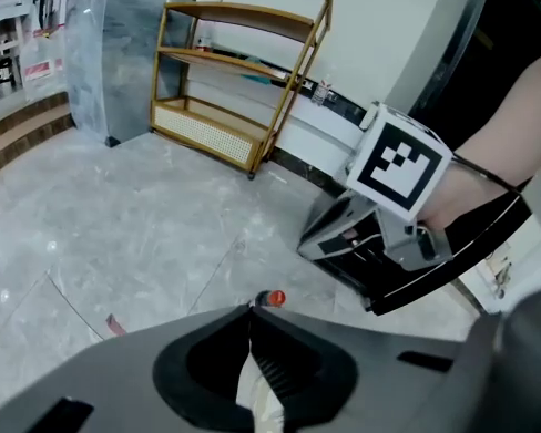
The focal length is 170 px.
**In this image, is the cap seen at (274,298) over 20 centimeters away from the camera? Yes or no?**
Yes.

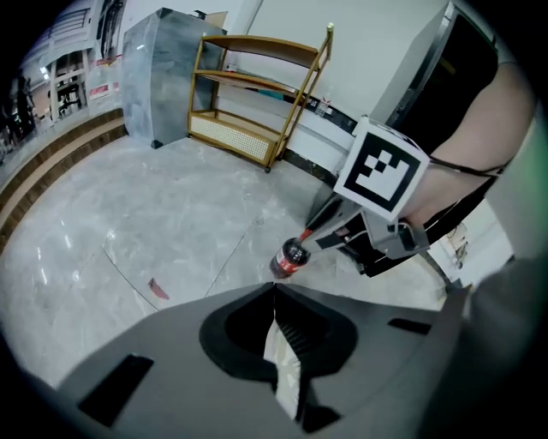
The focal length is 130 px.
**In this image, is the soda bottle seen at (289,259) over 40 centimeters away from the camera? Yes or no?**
No.

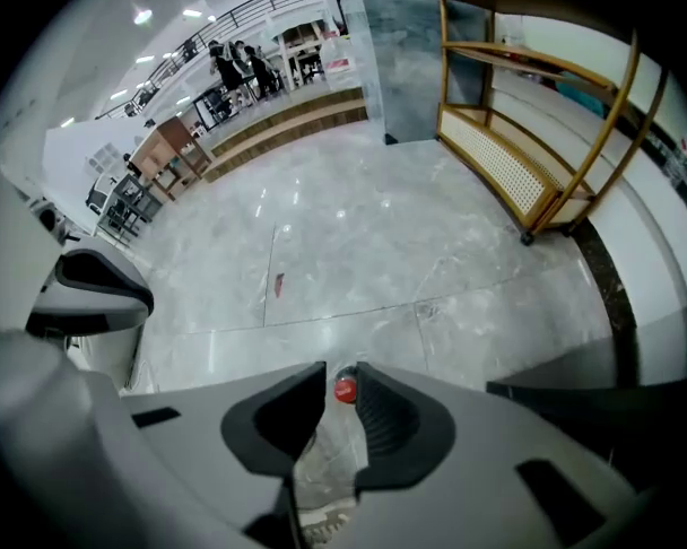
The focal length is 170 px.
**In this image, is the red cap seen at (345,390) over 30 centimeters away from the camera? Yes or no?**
No.

